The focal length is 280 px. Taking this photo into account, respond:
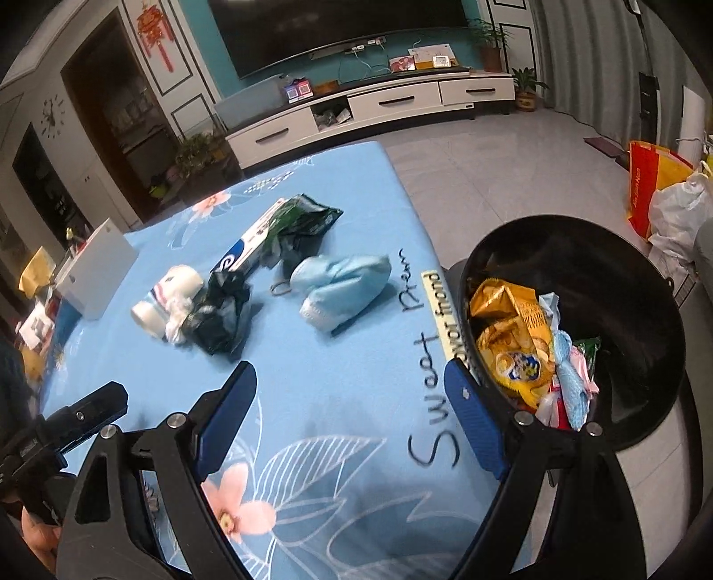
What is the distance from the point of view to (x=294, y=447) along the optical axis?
0.159m

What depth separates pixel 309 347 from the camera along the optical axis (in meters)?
0.209

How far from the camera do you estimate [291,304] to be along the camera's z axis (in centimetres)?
24.4

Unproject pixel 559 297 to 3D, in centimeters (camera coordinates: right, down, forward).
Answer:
(25.4, 0.9, 26.7)

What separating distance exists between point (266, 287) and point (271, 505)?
200mm

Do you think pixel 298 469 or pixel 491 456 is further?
pixel 298 469

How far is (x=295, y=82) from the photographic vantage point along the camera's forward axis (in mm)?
1371

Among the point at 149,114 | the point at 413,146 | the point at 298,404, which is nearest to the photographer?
the point at 298,404

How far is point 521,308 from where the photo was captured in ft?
0.777

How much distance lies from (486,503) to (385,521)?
0.191 ft

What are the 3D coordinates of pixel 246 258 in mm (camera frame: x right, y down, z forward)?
(-115, -35, 278)

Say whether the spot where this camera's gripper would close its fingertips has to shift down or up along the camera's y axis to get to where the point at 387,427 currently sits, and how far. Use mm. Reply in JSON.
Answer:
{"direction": "down", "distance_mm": 48}

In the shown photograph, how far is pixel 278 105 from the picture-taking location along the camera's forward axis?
1.457 metres

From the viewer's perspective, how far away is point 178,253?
0.398 metres

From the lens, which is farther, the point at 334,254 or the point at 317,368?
the point at 334,254

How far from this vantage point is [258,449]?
16.3 cm

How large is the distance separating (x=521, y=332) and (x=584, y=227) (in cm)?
13.6

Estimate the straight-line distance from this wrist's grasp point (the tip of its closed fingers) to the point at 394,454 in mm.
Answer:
66

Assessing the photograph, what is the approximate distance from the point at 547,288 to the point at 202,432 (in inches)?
13.68

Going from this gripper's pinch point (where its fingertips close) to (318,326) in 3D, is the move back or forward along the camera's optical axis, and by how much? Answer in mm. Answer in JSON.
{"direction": "forward", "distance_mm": 66}

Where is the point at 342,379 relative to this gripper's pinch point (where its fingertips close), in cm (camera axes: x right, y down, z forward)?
(-0.8, 2.5, 5.4)

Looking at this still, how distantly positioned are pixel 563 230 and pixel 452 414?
0.218 metres

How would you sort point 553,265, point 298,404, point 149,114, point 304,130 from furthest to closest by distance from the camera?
point 149,114 → point 304,130 → point 553,265 → point 298,404

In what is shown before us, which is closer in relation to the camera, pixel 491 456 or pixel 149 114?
pixel 491 456

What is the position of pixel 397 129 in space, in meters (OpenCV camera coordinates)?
(0.298, -1.085, 1.614)

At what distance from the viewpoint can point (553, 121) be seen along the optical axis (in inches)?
52.36

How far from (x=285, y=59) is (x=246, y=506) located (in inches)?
83.65
